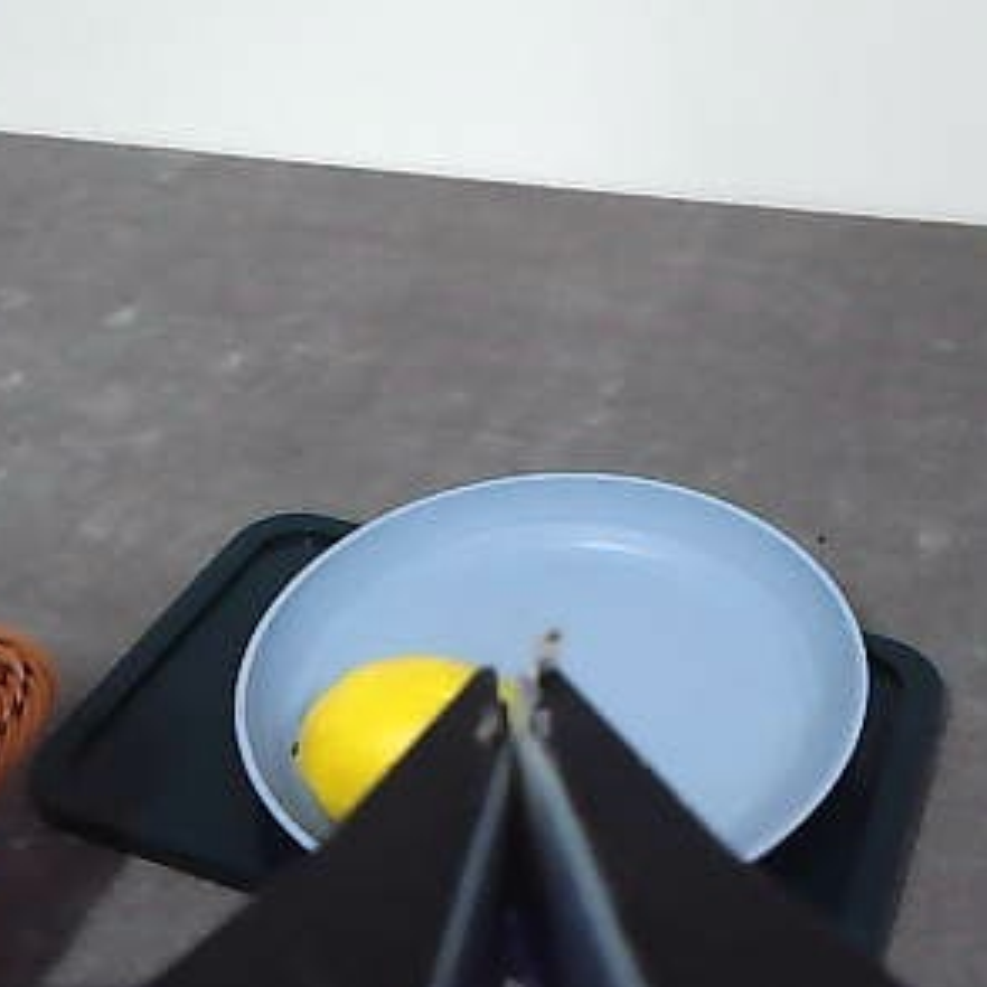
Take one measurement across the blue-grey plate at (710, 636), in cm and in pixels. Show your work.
True span ≈ 19.6 cm
Edge pixels: (247, 653), (865, 672)
Apparent span = √((865 - 247)² + (672 - 653)²) = 618 px
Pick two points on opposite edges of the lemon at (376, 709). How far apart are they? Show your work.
True span ≈ 4.9 cm
Edge pixels: (308, 783), (427, 655)
Apparent span = √((427 - 308)² + (783 - 655)²) = 175 px
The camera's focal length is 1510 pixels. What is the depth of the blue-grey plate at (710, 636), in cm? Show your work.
Depth = focal length × true span / apparent span = 1510 × 19.6 / 618 = 47.9 cm
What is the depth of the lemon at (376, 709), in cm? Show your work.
Depth = focal length × true span / apparent span = 1510 × 4.9 / 175 = 42.3 cm
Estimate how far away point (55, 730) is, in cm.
49.4
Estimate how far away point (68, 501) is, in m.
0.615
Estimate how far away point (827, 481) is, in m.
0.601
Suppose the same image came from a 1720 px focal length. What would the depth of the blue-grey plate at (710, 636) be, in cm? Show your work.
Depth = focal length × true span / apparent span = 1720 × 19.6 / 618 = 54.6 cm
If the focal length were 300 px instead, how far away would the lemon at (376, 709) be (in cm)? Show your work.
Depth = focal length × true span / apparent span = 300 × 4.9 / 175 = 8.4 cm
